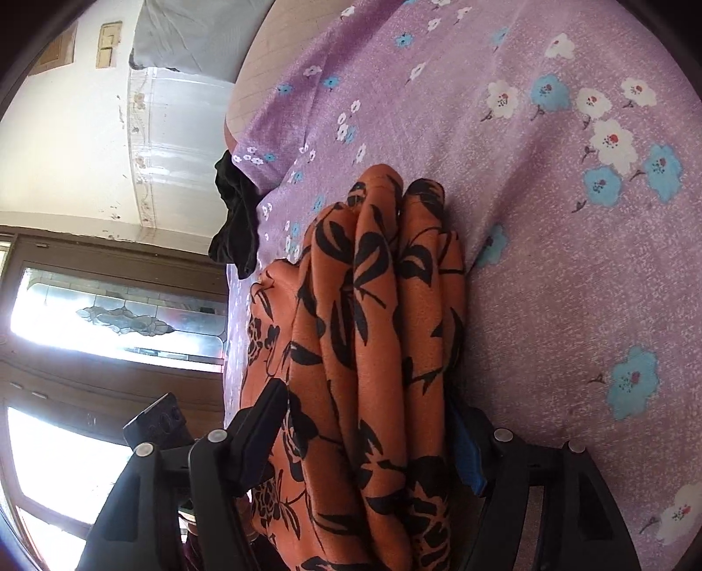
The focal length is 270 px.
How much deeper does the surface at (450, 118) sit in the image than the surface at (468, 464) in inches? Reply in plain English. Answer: Around 2.3 in, I think.
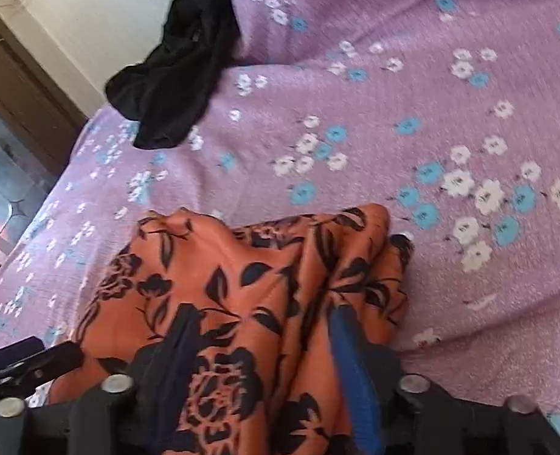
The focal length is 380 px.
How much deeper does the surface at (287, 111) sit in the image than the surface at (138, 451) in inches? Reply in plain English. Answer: Around 13.9 in, I think.
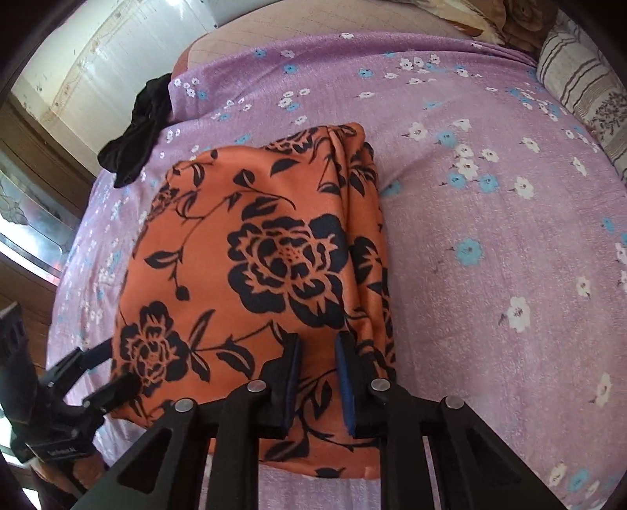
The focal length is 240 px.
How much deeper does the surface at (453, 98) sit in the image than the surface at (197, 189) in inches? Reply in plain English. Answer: Around 1.7 in, I think.
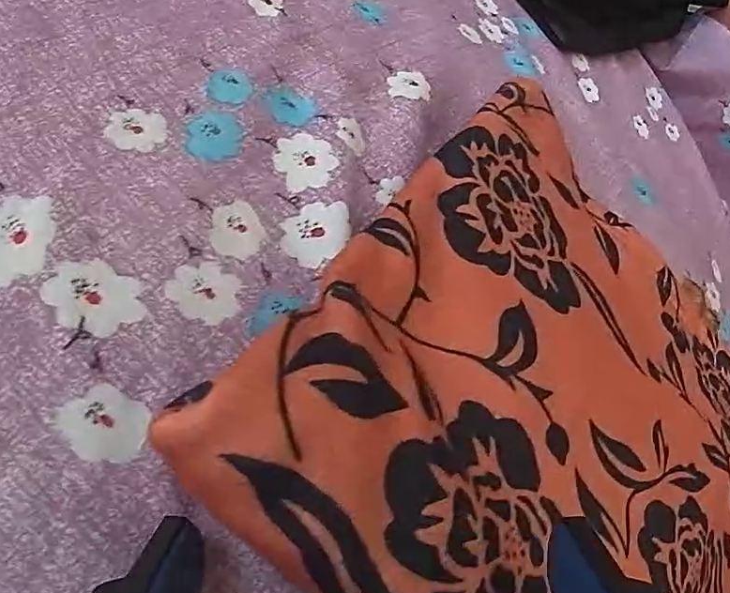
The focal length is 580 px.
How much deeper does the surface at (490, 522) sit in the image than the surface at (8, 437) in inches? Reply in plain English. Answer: Around 0.8 in, I think.
